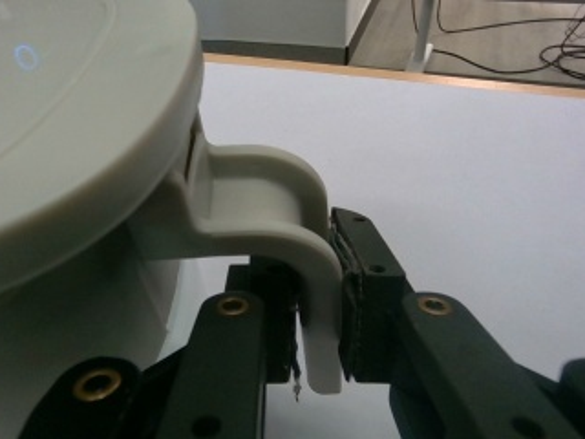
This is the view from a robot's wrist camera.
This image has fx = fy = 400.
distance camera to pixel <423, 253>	0.19 metres.
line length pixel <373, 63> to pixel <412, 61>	0.15 metres.
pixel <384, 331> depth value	0.08 metres.
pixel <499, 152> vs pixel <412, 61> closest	Pixel <499, 152>.
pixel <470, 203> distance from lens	0.21 metres.
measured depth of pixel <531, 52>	1.56 metres.
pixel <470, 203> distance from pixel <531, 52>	1.70 metres.
